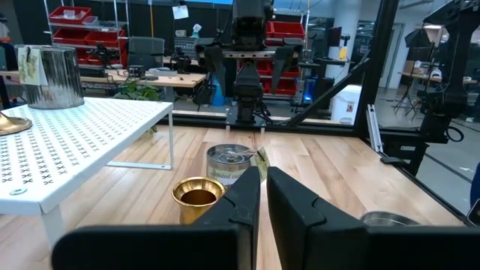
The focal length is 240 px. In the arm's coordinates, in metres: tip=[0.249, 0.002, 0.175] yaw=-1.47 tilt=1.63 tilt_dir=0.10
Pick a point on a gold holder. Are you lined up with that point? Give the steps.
Gold holder: at (13, 124)
Spot straight below the gripper: below the image
Error right in the image: about -0.280 m
Error up in the image: about 0.178 m
Image right, in the arm's axes = (cos(yaw), sin(yaw)) = (cos(-1.47), sin(-1.47)) = (0.101, -0.995)
Image up, in the arm's axes = (-sin(yaw), cos(yaw)) = (0.995, 0.101)
Move = error right * image right + error up * image up = -0.280 * (0.101, -0.995) + 0.178 * (0.995, 0.101) = (0.149, 0.297) m
New position = tip + move = (0.249, 0.002) + (0.149, 0.297) = (0.398, 0.299) m
Distance to move = sqrt(0.149^2 + 0.297^2) = 0.332 m
Lined up (within 0.02 m)? 0.332 >= 0.02, so no
